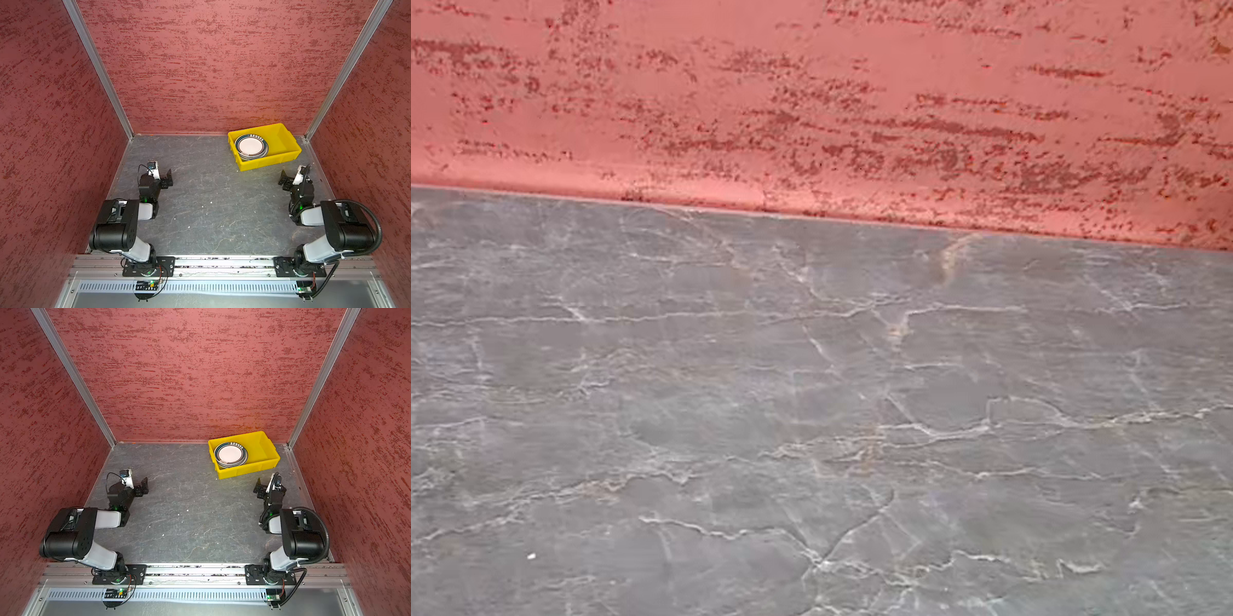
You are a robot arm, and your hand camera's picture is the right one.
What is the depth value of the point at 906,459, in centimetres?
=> 30.9 cm
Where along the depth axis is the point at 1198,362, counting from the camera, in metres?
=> 0.407 m
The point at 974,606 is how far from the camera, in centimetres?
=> 26.1 cm
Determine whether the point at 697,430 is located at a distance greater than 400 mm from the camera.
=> no
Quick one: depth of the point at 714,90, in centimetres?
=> 43.4 cm
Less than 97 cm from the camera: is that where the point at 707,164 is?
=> yes
